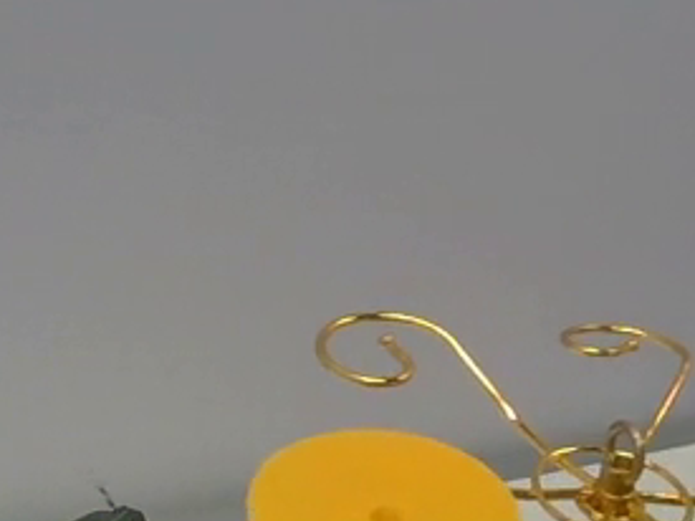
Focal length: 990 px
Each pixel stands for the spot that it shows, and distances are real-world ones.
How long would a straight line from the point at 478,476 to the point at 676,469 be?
0.693 m
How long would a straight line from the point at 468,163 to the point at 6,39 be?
0.318 m
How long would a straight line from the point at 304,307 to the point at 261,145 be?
0.130 m
